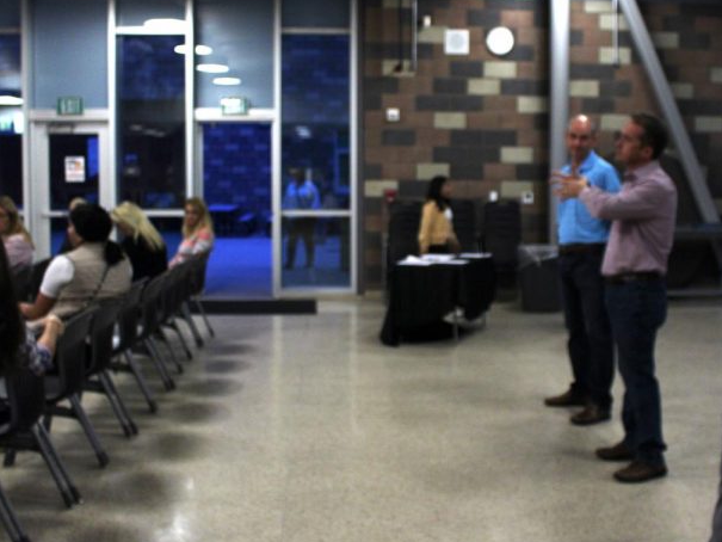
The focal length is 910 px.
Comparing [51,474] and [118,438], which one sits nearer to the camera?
[51,474]

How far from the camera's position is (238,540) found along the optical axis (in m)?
3.51

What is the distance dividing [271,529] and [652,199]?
6.85ft

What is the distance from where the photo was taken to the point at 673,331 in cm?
846

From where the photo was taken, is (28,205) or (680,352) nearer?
(680,352)

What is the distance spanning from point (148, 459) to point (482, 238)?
6392mm

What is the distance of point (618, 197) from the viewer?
3.92 metres

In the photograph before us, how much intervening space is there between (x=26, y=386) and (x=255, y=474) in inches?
47.6

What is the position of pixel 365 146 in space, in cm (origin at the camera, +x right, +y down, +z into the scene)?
(6, -146, 1065)

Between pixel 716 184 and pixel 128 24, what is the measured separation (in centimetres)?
728

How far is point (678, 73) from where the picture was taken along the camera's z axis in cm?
1077

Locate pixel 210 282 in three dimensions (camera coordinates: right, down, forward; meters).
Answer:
(-1.83, 0.14, 11.29)

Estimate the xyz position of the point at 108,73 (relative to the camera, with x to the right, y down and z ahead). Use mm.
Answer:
(-2956, -2313, 10762)

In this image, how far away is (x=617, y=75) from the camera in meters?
10.7

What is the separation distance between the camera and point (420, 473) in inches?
169

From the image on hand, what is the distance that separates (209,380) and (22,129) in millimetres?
5851

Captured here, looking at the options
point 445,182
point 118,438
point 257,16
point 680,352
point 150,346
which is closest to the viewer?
point 118,438

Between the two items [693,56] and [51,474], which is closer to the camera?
[51,474]

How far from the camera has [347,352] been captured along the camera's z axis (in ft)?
24.3

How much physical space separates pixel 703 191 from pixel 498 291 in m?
2.67

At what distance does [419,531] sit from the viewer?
357cm

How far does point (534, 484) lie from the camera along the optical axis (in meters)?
4.11

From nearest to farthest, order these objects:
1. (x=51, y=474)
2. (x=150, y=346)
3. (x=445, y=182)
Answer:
1. (x=51, y=474)
2. (x=150, y=346)
3. (x=445, y=182)
